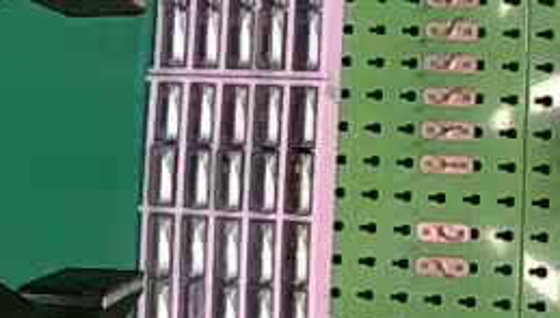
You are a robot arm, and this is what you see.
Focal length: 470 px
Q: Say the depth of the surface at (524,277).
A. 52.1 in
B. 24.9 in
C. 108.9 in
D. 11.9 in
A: B. 24.9 in
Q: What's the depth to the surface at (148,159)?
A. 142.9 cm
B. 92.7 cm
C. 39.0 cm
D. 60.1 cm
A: D. 60.1 cm
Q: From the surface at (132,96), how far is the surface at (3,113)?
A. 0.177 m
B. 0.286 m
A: A. 0.177 m
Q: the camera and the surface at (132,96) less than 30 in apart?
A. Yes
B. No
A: A. Yes
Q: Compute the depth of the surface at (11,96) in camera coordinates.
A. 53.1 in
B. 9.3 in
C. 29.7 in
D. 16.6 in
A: D. 16.6 in
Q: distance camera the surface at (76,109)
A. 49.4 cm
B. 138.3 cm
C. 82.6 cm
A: A. 49.4 cm
